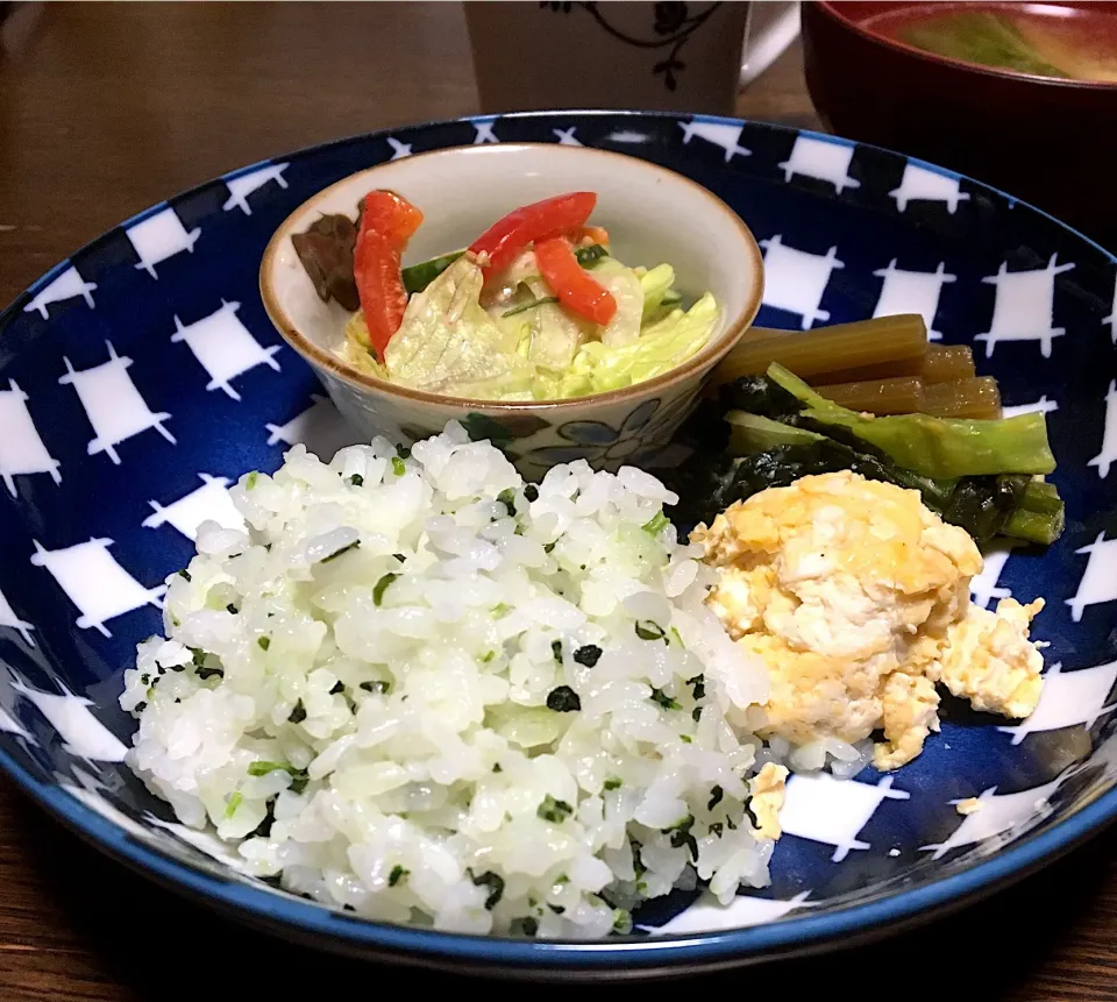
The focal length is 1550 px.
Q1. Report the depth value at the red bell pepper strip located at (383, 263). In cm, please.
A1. I'd estimate 31.4 cm.

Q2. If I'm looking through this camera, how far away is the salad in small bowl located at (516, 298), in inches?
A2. About 12.7 in.

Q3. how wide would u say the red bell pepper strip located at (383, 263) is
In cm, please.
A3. Probably around 1.0 cm.

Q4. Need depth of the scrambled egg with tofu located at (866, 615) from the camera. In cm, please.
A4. Estimated at 26.3 cm.

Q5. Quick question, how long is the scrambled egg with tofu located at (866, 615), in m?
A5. Roughly 0.065 m.

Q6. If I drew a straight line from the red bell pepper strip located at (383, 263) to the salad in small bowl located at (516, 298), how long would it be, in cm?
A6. Straight line: 2.8 cm.

